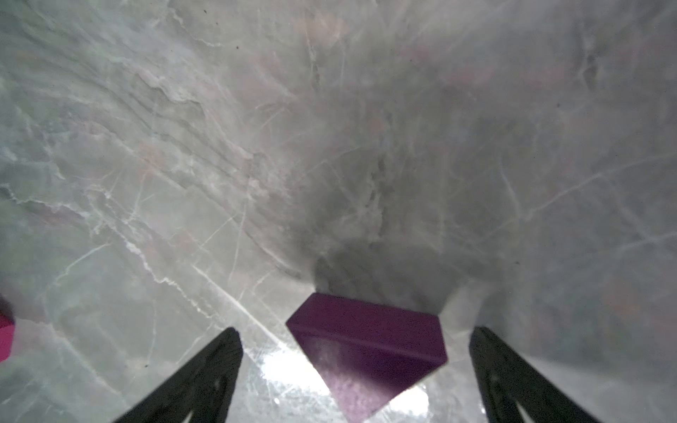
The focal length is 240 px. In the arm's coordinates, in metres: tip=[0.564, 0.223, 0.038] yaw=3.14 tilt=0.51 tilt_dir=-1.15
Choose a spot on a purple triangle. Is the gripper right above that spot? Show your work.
Purple triangle: at (365, 348)
Spot straight below the gripper: (353, 346)
Gap right in the image ≈ 0.006 m
Gap up in the image ≈ 0.005 m
Image right, in the arm's axes = (cos(yaw), sin(yaw)) = (cos(3.14), sin(3.14)) = (-1.000, 0.002)
Image up, in the arm's axes = (-sin(yaw), cos(yaw)) = (-0.002, -1.000)
Move = gap right × image right + gap up × image up = 0.006 × (-1.000, 0.002) + 0.005 × (-0.002, -1.000) = (-0.006, -0.005) m
Goal = tip + move = (0.564, 0.223) + (-0.006, -0.005) = (0.558, 0.218) m
Length of the move = √((-0.006)² + (-0.005)²) = 0.008 m
Lined up (within 0.02 m)? 0.008 < 0.02, so yes
